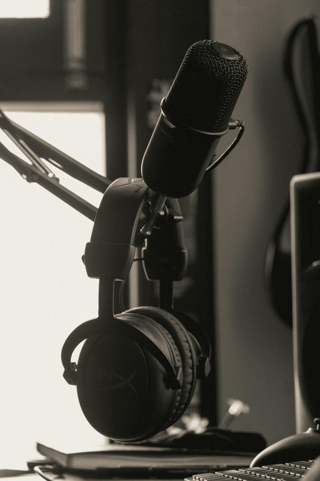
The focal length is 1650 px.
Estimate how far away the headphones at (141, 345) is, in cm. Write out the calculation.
Edge pixels: (167, 207), (114, 440)
Real size across the line of sight ≈ 16.9 cm
Size in pixels = sqrt((167 - 114)^2 + (440 - 207)^2) = 239 px
Depth = focal length * real size / size in pixels = 1650 * 16.9 / 239 = 116.7 cm
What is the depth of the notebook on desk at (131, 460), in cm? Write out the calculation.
Edge pixels: (40, 453), (251, 460)
Real size across the line of sight ≈ 17.2 cm
Size in pixels = sqrt((251 - 40)^2 + (460 - 453)^2) = 211 px
Depth = focal length * real size / size in pixels = 1650 * 17.2 / 211 = 134.5 cm
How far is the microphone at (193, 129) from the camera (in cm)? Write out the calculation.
Edge pixels: (235, 49), (161, 195)
Real size across the line of sight ≈ 11.3 cm
Size in pixels = sqrt((235 - 161)^2 + (195 - 49)^2) = 164 px
Depth = focal length * real size / size in pixels = 1650 * 11.3 / 164 = 113.7 cm
